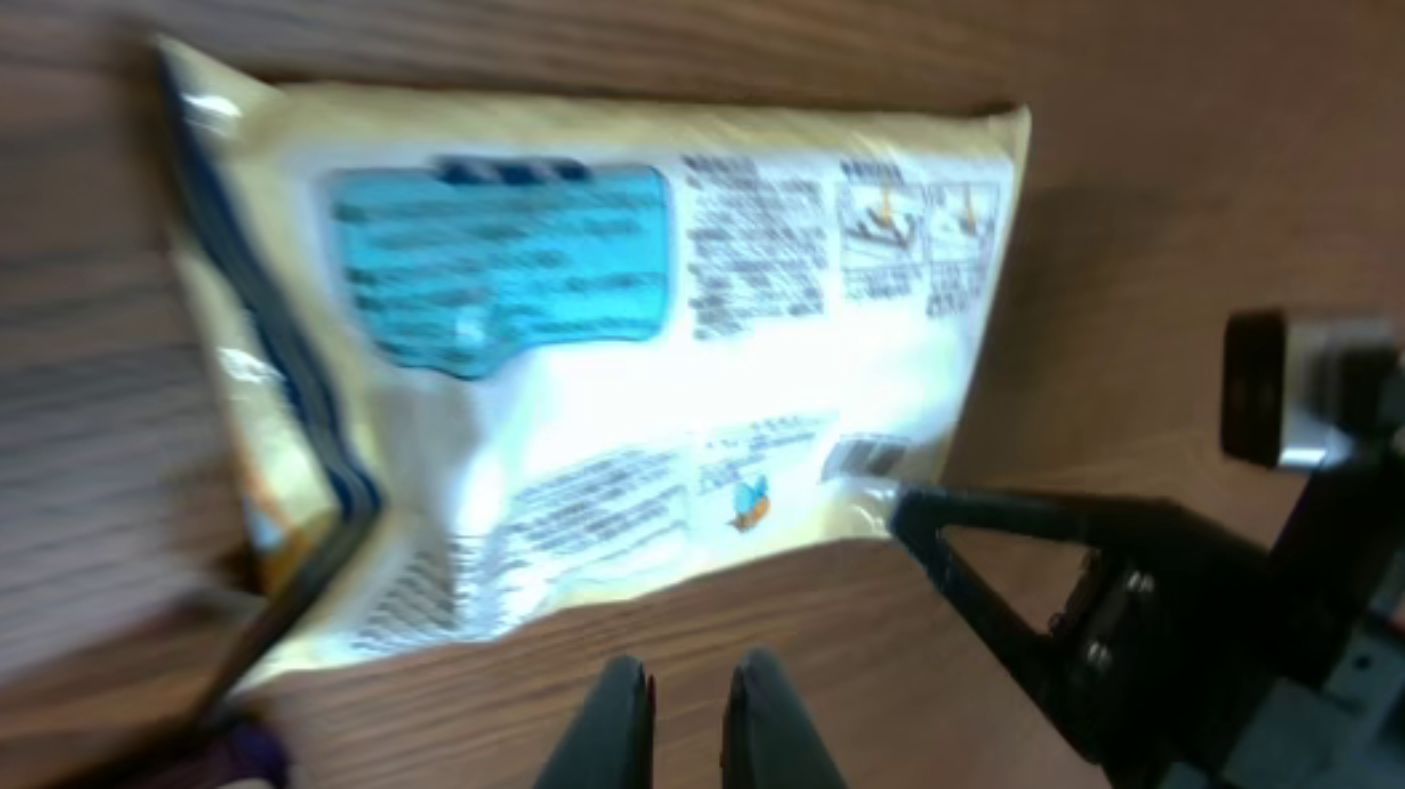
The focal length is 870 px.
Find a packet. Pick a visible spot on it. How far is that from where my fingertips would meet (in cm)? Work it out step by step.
Where the fingertips would meet: pixel (663, 698), depth ≈ 9.5 cm
Packet: pixel (590, 321), depth ≈ 15.5 cm
Ahead = object depth − fingertip depth = 15.5 − 9.5 = 6.0 cm
Right of the fingertips ≈ -1.4 cm
Down from the fingertips ≈ -4.6 cm
Distance = √(ahead² + right² + down²) = √(6.0² + (-1.4)² + (-4.6)²) = 7.7 cm
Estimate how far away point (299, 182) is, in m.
0.12
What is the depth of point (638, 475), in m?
0.19
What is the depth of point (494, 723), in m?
0.24
